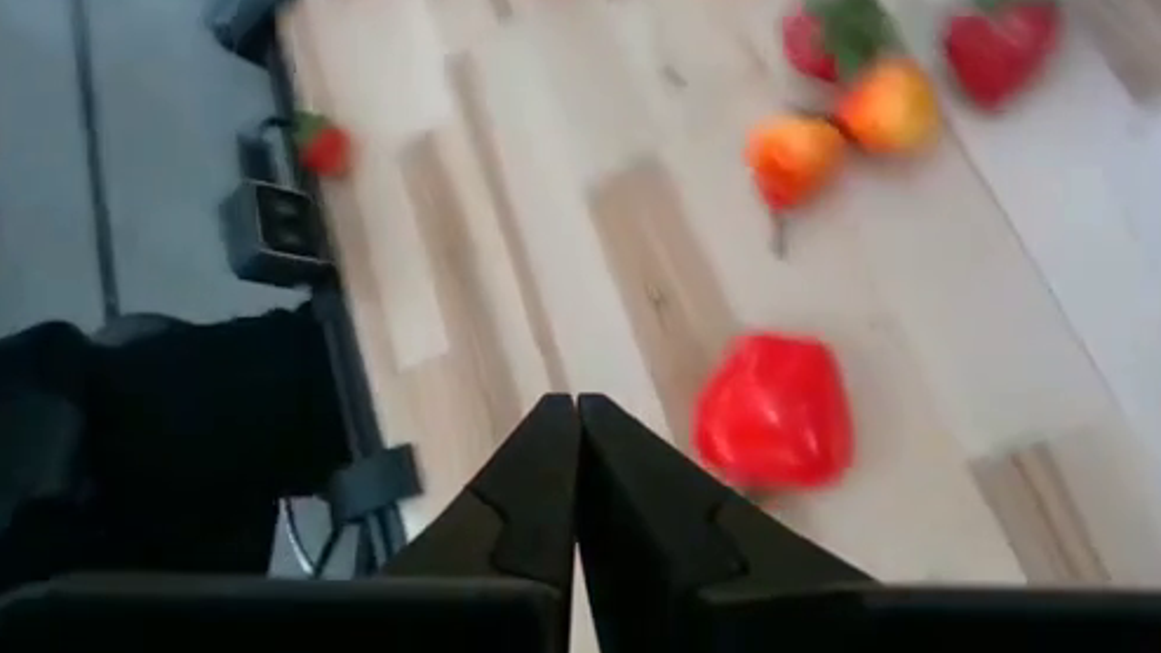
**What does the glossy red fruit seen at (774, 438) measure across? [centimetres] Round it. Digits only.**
5

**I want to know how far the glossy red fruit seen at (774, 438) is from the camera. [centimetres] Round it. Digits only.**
26

